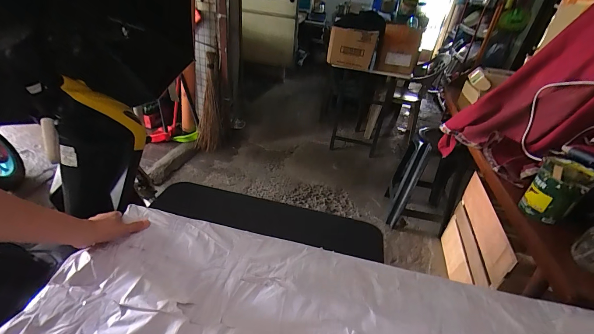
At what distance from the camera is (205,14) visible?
2.140m

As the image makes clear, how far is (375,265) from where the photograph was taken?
627 millimetres

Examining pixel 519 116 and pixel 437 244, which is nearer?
pixel 519 116

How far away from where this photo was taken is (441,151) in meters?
1.537

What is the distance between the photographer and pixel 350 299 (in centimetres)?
55.1

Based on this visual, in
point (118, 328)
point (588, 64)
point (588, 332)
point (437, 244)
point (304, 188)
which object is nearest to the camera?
point (118, 328)

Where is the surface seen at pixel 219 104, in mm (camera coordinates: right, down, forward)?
(-647, -523, 2461)

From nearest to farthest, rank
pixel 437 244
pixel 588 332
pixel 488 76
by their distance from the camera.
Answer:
1. pixel 588 332
2. pixel 488 76
3. pixel 437 244

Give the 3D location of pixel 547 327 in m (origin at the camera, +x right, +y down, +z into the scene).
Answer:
(0.458, 0.294, 0.539)

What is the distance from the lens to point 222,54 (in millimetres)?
2173

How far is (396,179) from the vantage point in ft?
6.612

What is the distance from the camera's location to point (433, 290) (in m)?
0.574

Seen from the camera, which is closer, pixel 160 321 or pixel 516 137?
pixel 160 321

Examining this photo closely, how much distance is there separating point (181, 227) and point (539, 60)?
1.423 metres

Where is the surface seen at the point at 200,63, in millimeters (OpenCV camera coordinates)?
(-762, -825, 2342)

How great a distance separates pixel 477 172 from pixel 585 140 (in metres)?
0.526

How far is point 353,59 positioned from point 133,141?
1537 millimetres

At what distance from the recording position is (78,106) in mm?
1051

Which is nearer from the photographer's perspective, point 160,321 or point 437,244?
point 160,321

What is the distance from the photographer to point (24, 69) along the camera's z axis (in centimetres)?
95.0

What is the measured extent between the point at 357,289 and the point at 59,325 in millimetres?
504

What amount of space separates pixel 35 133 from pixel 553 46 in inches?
122.81

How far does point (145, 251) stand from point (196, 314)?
0.629ft
